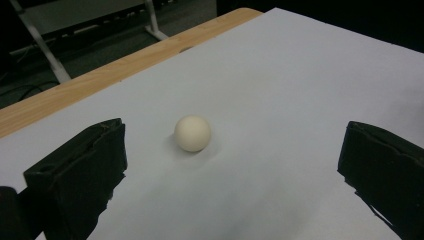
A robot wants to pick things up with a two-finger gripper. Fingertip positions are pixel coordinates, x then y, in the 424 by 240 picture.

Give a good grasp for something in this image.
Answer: [[172, 153], [213, 130]]

